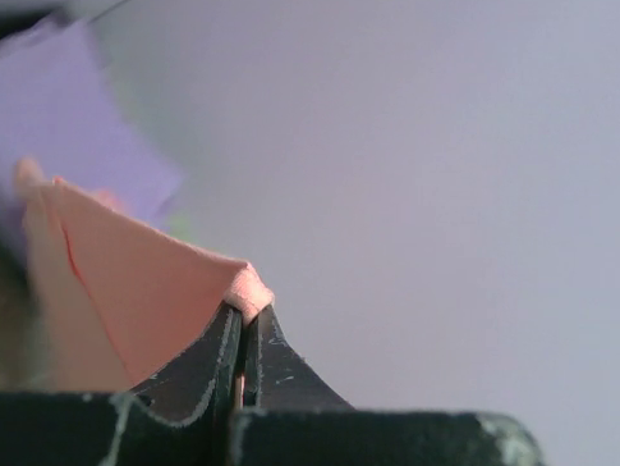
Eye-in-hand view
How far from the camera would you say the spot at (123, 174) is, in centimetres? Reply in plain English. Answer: Looking through the camera, the spot at (123, 174) is about 55.1 cm away.
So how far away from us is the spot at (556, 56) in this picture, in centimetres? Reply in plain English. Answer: The z-distance from the camera to the spot at (556, 56) is 54.5 cm.
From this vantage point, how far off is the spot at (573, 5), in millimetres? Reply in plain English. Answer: The depth of the spot at (573, 5) is 525 mm.
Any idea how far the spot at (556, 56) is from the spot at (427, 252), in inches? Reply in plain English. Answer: The estimated distance from the spot at (427, 252) to the spot at (556, 56) is 10.3 in.
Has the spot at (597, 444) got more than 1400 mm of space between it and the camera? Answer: no
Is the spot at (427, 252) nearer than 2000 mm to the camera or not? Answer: yes
